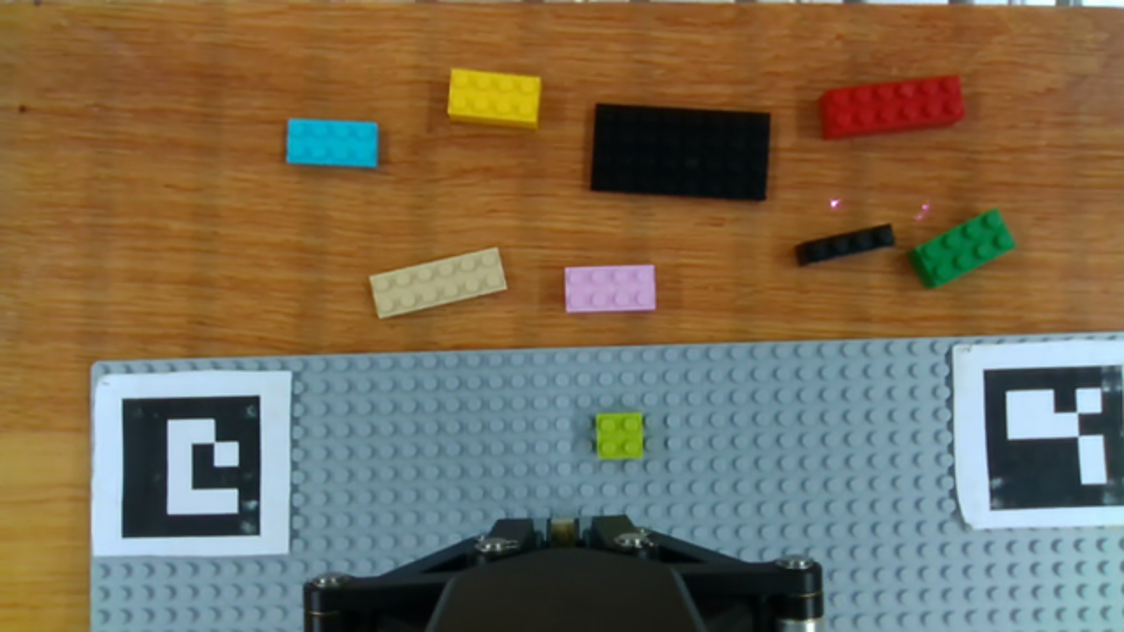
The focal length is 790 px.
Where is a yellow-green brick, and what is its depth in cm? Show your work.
Pixel: (619, 436)
Endpoints: (619, 413), (619, 459)
Size in the image = 459 - 413 = 46 px
Physical size ~ 1.6 cm
Distance = focal length * physical size / size in the image = 790 * 1.6 / 46 = 27.5 cm
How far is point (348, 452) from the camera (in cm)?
28.7
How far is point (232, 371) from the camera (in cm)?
28.7
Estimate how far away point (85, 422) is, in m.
0.292
